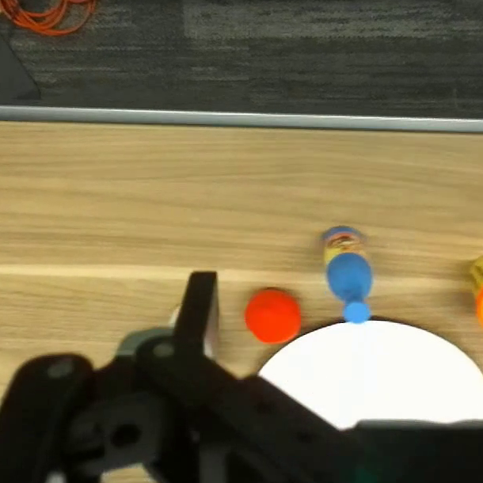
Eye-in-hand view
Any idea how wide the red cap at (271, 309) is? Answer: 0.044 m
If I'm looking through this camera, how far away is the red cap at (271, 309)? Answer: 0.449 m
